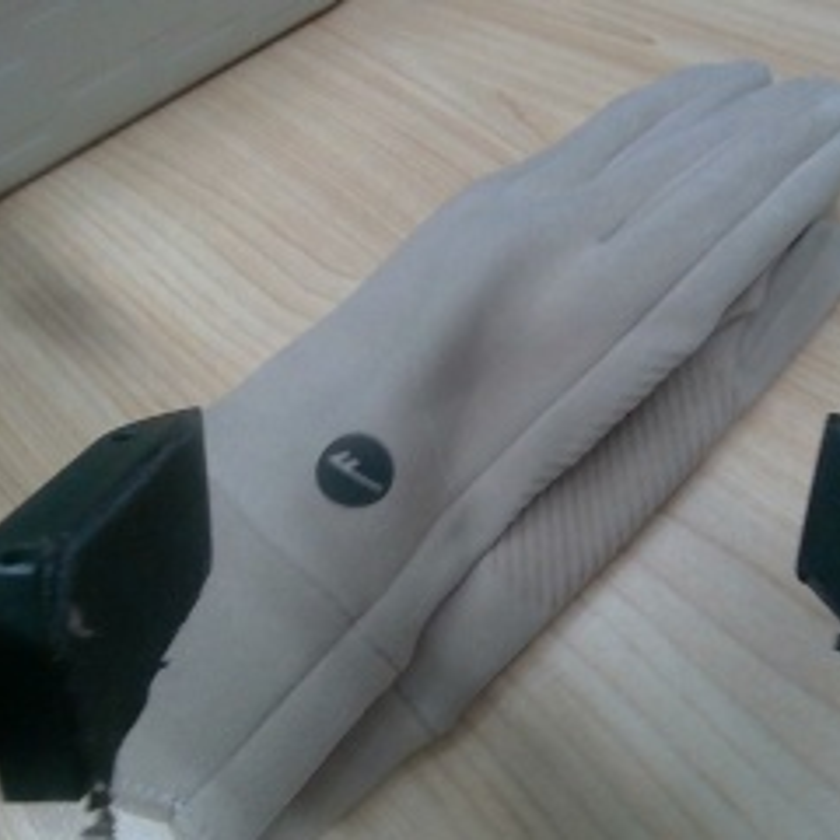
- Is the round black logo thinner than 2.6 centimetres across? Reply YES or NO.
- YES
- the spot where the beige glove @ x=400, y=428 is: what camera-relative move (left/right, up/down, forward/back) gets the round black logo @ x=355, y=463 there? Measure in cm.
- Right: 0.8 centimetres, up: 0.7 centimetres, forward: 0.5 centimetres
